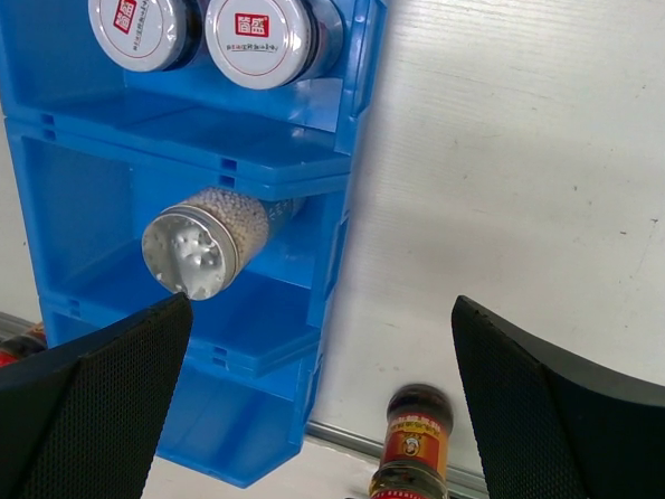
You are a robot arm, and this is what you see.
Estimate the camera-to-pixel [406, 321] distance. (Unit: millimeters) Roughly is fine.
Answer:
Roughly 417 millimeters.
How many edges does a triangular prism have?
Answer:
Nine
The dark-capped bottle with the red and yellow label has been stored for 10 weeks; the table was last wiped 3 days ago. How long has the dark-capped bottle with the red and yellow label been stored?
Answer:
10 weeks
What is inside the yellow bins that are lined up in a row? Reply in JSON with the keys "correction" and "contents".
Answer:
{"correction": "the bins are blue, not yellow", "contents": "containers with silver-coloured lids"}
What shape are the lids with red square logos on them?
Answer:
Round
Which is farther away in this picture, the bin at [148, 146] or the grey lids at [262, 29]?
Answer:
The bin.
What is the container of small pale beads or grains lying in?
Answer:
A blue bin
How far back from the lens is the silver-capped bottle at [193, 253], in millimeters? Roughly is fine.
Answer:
Roughly 255 millimeters.
